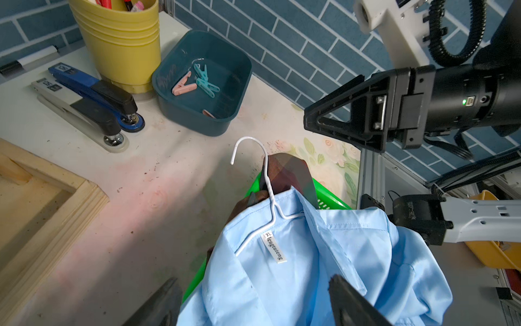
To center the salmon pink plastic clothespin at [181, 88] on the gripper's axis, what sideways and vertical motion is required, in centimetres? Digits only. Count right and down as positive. -16.1, -6.4
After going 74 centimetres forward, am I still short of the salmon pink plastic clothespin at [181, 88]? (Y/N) N
